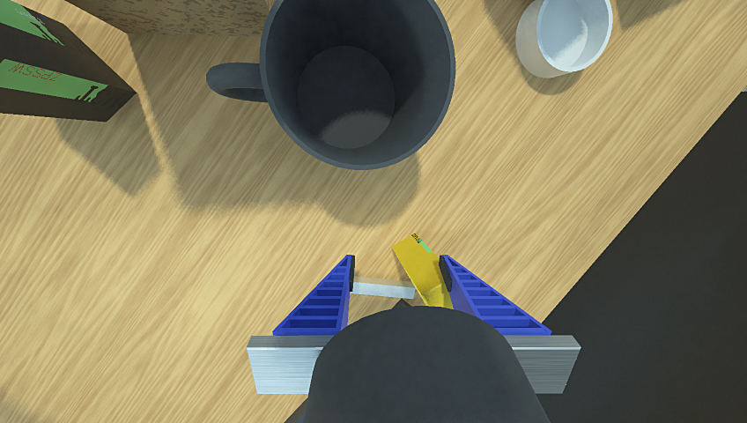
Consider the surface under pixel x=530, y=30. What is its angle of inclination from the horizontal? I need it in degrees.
90
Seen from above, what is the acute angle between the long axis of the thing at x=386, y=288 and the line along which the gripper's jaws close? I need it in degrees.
10
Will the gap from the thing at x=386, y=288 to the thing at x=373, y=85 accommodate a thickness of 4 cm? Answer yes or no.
Yes
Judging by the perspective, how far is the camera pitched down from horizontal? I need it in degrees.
74
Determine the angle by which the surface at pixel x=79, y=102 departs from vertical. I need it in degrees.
0
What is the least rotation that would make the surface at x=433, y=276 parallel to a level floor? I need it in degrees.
90
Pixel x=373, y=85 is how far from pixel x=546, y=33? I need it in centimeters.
13
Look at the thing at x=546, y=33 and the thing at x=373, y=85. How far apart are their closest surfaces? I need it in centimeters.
9
